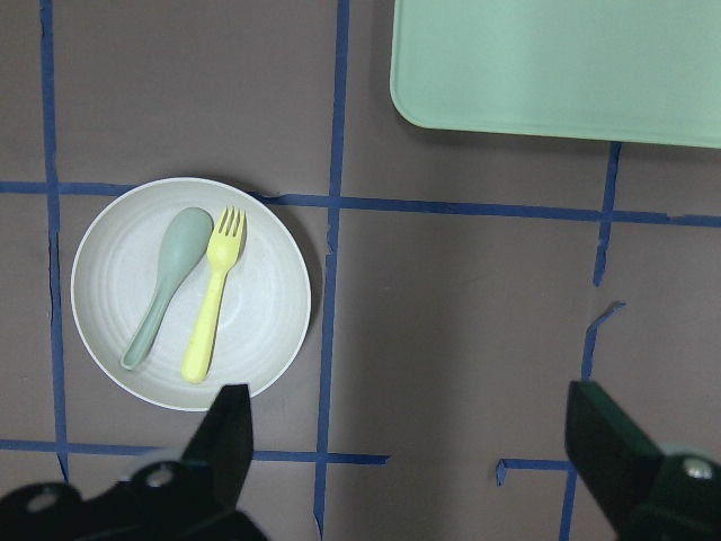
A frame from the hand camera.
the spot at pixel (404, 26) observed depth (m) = 0.427
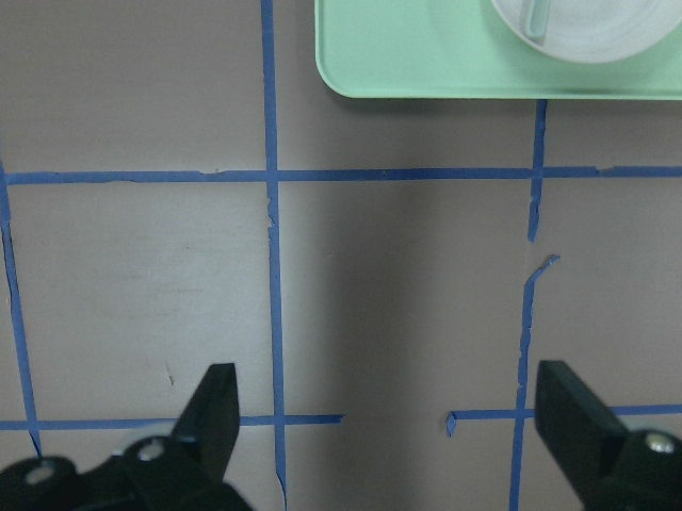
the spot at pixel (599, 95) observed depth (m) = 0.426
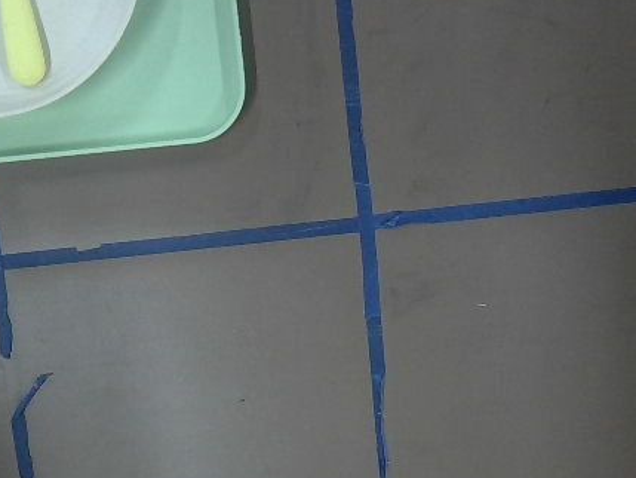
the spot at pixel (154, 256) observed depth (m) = 0.447
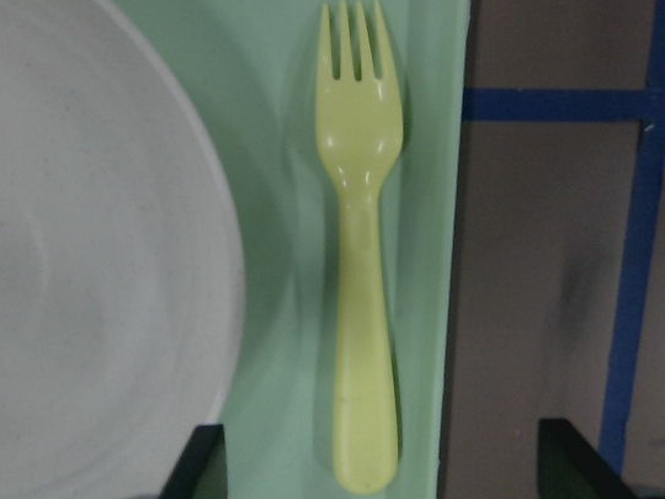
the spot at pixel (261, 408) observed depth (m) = 0.195
